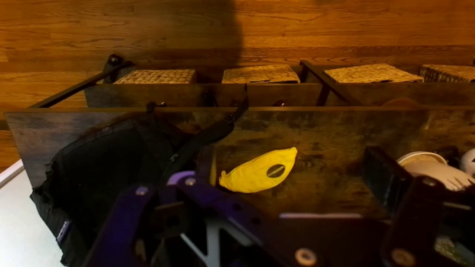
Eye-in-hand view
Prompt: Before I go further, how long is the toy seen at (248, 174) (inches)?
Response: 7.7 inches

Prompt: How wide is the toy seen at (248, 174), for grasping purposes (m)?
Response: 0.086 meters

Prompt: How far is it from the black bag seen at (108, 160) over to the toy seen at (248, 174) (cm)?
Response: 33.8 centimeters

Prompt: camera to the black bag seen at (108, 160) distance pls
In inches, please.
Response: 25.1 inches

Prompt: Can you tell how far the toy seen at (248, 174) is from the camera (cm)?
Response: 69.4 centimeters

